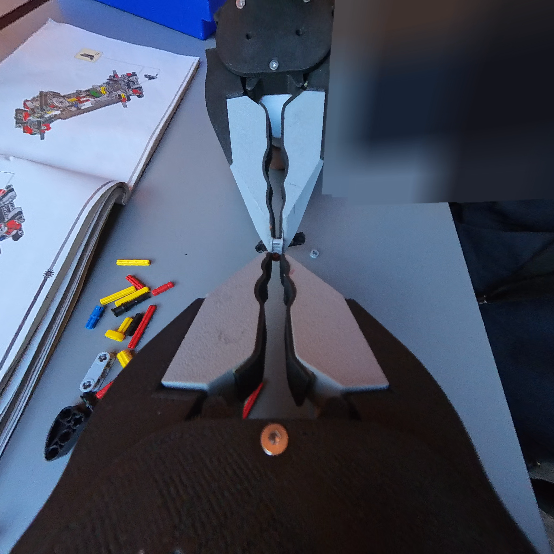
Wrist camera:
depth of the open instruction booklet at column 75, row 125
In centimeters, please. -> 23.4 cm.
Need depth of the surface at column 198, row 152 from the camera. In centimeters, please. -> 25.0 cm.
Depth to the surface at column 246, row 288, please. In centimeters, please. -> 10.0 cm.
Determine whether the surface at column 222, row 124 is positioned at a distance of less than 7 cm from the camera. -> No.
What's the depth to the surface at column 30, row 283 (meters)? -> 0.148 m.
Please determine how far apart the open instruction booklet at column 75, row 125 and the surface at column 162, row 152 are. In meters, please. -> 0.087 m.
